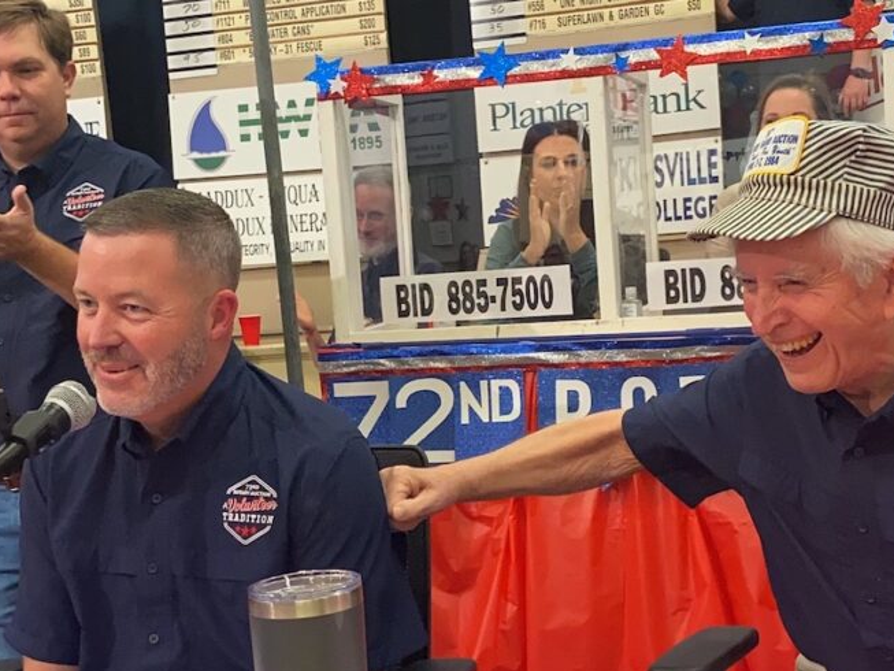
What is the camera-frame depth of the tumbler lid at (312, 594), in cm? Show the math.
Edges: (248, 598), (361, 590)
True size parallel to the image plane ≈ 10.9 cm
Apparent size = √((361 − 248)² + (598 − 590)²) = 113 px
Focal length ≈ 1340 px
Distance from the camera = focal length × true size / apparent size = 1340 × 10.9 / 113 = 129.3 cm
